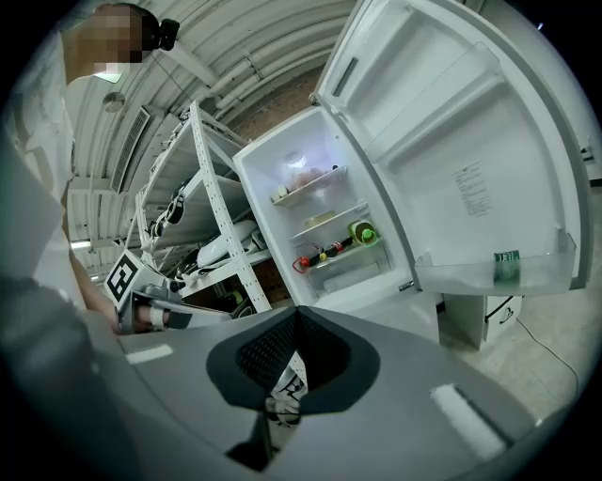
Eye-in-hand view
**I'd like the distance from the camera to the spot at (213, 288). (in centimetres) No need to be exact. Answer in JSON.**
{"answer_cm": 132}

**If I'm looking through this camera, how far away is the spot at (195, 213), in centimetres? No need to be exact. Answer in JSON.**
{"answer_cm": 73}

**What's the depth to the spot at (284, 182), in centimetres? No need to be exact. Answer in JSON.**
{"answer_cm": 85}

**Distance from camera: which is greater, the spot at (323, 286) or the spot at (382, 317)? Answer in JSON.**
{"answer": "spot at (323, 286)"}

